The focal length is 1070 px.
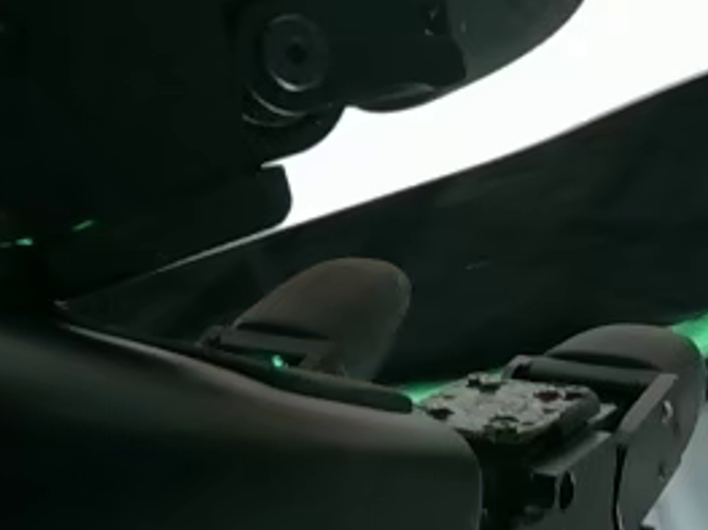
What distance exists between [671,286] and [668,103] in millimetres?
165

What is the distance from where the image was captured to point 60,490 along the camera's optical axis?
0.066 metres

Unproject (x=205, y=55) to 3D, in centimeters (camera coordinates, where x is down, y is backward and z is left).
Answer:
(-1.8, -9.3, 1.3)

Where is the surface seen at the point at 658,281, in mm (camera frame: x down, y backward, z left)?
(15, -927, -271)

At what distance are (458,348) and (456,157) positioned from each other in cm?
38.0

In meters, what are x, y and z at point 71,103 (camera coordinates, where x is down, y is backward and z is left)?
(-0.013, -0.087, 0.022)

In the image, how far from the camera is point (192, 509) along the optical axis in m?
0.070

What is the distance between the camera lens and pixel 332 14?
0.331 feet

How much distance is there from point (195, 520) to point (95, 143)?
3.4 centimetres

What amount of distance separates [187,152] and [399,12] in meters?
0.028

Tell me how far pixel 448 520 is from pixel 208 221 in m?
0.035

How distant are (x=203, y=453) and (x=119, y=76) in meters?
0.034

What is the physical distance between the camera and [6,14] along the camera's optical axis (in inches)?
3.27

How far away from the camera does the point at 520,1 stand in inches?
4.82

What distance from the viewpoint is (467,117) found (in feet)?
1.750

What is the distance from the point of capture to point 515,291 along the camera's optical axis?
0.949 metres

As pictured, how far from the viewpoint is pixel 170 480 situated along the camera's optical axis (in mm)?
69

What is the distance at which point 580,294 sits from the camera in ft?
3.080
